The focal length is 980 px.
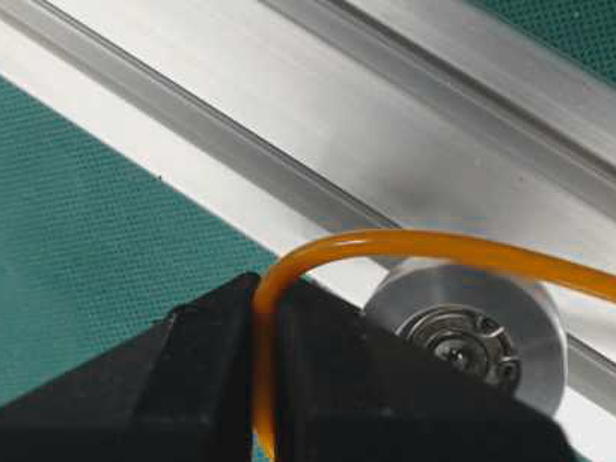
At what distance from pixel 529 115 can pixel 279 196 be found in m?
0.053

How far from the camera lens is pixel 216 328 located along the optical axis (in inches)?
4.72

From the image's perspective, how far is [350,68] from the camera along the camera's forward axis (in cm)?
19.9

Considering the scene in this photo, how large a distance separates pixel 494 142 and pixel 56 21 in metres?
0.098

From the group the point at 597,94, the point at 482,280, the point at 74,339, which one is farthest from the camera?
the point at 74,339

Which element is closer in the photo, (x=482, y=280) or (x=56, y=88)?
(x=482, y=280)

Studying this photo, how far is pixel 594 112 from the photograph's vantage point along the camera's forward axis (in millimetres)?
195

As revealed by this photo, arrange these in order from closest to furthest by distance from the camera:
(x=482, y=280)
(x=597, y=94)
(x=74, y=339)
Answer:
(x=482, y=280), (x=597, y=94), (x=74, y=339)

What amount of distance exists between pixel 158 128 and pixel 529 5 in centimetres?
8.2

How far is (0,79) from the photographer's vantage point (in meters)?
0.248

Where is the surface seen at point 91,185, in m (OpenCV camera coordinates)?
(-0.055, -0.011, 0.245)

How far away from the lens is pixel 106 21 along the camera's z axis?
0.209 metres

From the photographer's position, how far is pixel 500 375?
15.8cm

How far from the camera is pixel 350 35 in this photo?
20.4 cm

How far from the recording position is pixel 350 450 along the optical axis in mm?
81

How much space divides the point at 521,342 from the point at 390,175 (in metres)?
0.061

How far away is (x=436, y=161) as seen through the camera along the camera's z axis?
7.81 inches

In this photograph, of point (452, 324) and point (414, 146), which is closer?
point (452, 324)

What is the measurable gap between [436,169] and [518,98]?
0.022m

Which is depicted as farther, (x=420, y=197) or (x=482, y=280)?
(x=420, y=197)

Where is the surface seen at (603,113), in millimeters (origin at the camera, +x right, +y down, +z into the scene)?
(58, -23, 195)

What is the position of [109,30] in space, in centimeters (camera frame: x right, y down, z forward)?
(-4.3, -4.3, 20.9)
